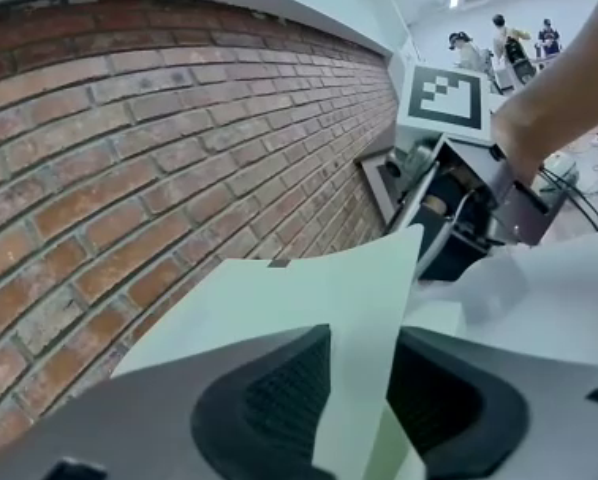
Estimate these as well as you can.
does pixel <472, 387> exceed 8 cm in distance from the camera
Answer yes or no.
no
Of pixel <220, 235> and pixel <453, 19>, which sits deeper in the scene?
pixel <453, 19>
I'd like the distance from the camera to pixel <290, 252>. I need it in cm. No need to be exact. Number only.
69
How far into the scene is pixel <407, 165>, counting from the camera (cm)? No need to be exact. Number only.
17
